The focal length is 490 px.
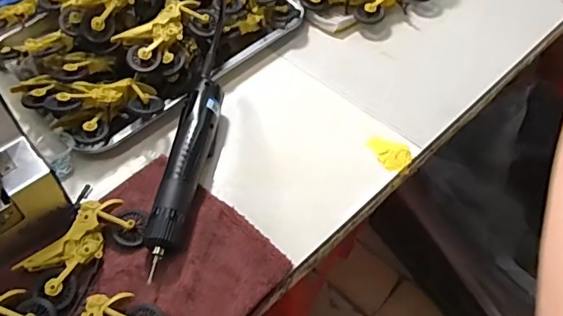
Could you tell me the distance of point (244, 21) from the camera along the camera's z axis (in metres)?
0.616

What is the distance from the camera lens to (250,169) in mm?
890

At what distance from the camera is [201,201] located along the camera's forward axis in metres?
0.475

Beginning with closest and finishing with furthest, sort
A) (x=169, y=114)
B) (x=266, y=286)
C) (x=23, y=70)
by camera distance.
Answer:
1. (x=266, y=286)
2. (x=169, y=114)
3. (x=23, y=70)

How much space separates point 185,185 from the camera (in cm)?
46.2

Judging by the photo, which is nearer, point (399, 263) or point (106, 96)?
point (106, 96)

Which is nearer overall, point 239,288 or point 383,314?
point 239,288

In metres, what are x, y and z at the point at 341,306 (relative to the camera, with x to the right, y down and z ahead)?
(0.140, 0.357, 1.198)

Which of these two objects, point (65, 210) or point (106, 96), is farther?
point (106, 96)

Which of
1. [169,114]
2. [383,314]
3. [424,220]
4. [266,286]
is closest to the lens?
[266,286]

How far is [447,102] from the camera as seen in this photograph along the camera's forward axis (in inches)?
22.39

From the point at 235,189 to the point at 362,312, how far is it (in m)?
0.511

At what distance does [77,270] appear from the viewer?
1.383 feet

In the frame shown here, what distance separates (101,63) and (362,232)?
881 mm

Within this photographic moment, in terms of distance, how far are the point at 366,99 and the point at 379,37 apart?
0.345ft

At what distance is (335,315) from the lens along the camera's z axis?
119.8cm

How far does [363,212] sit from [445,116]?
0.153 m

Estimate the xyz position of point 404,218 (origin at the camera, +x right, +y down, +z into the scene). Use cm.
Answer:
(30.5, 15.3, 126.6)

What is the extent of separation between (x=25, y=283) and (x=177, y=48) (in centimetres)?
29.8

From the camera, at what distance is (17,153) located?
419 mm

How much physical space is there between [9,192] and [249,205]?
0.528 m

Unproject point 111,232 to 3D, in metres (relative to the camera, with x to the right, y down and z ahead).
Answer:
(-0.159, 0.070, 0.450)

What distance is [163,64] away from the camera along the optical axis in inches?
21.09
